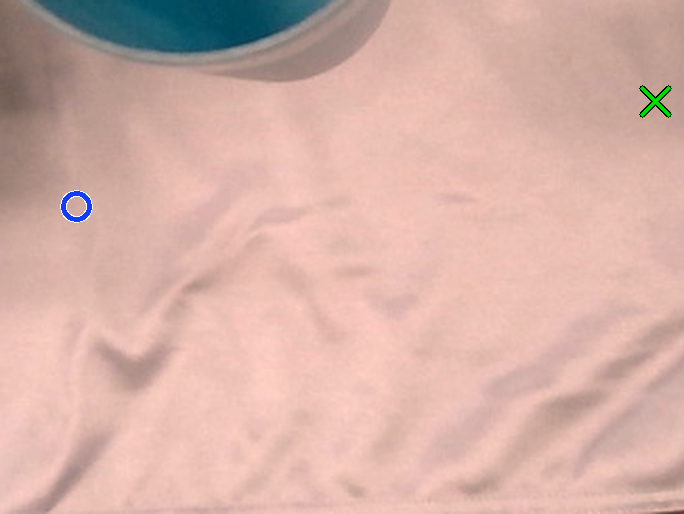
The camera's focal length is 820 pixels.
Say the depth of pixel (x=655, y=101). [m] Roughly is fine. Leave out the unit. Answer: 0.40
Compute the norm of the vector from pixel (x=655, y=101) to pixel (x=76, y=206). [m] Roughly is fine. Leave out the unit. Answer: 0.30
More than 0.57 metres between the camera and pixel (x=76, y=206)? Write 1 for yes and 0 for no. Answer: 0
